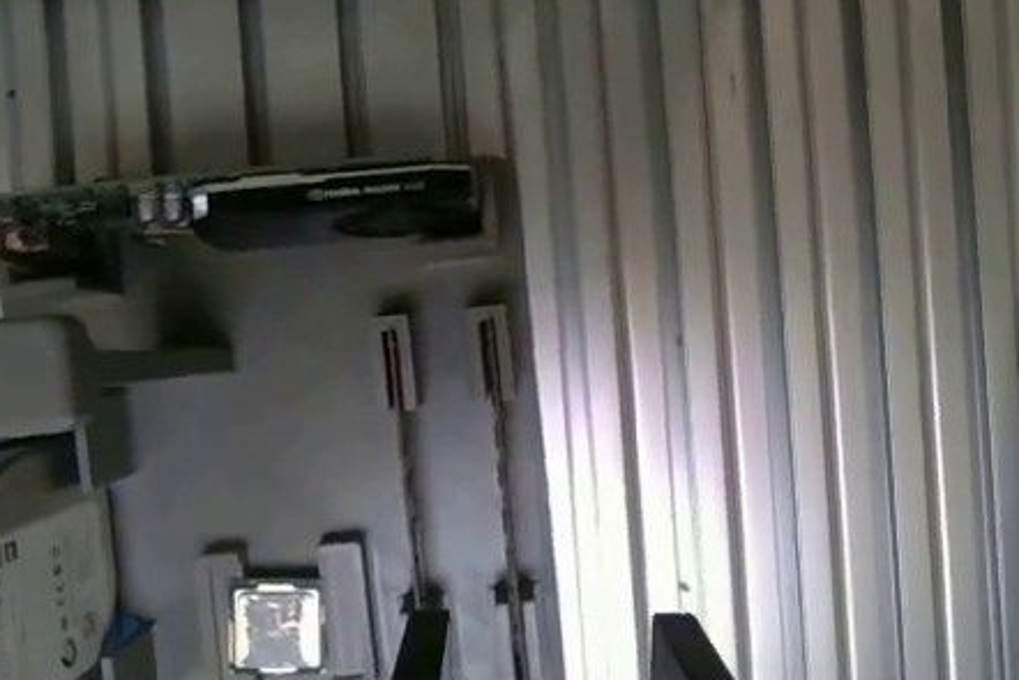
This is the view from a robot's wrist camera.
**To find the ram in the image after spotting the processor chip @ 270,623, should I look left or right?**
right

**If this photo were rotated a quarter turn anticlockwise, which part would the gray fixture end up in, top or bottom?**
bottom

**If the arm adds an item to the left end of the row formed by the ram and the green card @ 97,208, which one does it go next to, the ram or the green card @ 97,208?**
the green card

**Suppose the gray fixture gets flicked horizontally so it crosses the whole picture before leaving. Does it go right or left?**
right

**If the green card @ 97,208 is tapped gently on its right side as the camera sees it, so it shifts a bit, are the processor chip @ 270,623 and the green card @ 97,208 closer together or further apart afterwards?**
further apart

